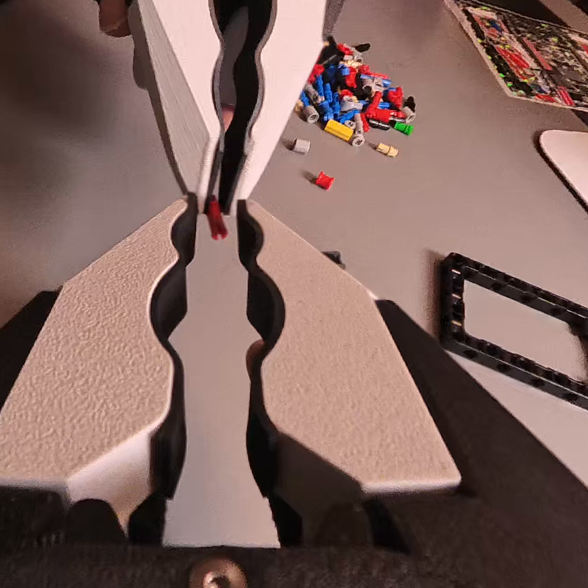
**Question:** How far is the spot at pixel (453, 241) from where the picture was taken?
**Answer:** approximately 281 millimetres

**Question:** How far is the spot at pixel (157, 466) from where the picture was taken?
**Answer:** approximately 73 millimetres

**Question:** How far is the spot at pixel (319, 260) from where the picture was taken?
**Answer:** approximately 107 millimetres

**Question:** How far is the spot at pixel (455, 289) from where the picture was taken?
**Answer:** approximately 250 millimetres

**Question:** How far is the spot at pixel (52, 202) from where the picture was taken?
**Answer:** approximately 198 millimetres

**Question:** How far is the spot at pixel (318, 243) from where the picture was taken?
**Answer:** approximately 243 millimetres

